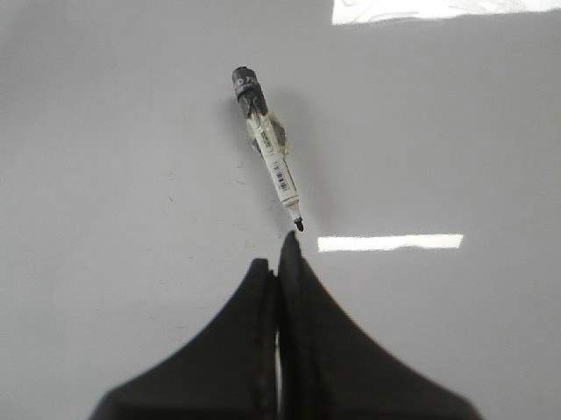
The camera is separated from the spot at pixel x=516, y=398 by 308 mm.
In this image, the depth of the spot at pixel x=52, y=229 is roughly 348 mm.
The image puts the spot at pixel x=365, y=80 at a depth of 363 mm.
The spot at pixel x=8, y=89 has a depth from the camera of 374 mm.
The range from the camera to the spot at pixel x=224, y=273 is 336 mm.
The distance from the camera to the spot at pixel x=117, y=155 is 358 mm.
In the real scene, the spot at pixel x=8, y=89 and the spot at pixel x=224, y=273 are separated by 246 mm, point to point.
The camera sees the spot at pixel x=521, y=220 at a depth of 337 mm.
